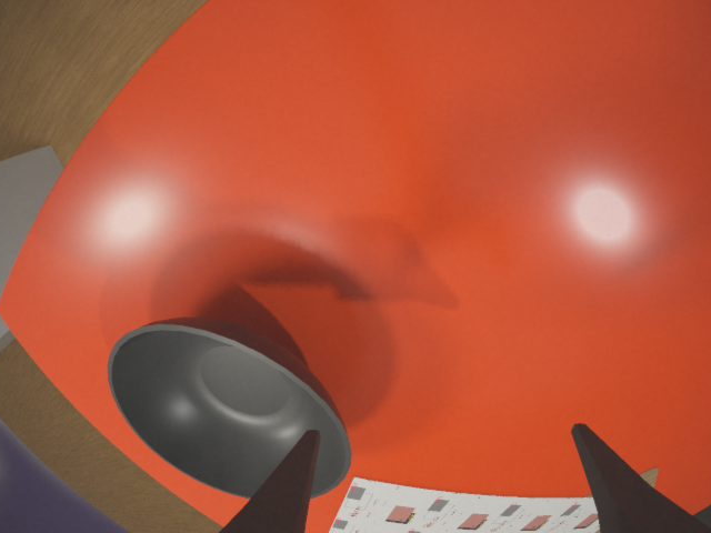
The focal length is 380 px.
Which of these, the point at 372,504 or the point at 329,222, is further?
the point at 372,504

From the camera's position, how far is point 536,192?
0.478 ft

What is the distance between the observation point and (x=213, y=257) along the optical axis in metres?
0.179

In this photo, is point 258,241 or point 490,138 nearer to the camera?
point 490,138

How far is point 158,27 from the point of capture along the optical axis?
0.901 m

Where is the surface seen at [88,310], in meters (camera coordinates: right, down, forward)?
(-0.183, 0.029, 0.211)

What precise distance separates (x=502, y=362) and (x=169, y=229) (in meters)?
0.189

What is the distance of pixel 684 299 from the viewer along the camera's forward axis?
0.156 m

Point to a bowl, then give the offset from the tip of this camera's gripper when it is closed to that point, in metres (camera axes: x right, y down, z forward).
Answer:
(224, 403), offset (-0.120, 0.025, 0.098)

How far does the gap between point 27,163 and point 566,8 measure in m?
1.596

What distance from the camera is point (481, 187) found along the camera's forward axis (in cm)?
14.8

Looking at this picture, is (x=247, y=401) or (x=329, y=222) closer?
(x=329, y=222)

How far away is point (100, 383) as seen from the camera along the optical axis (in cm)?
24.5

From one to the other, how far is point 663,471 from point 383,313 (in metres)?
0.331

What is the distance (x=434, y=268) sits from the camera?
167 mm

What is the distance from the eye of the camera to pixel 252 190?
161 mm

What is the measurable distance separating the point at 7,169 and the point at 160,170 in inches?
54.77

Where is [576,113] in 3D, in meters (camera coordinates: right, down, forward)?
(0.091, -0.064, 0.128)
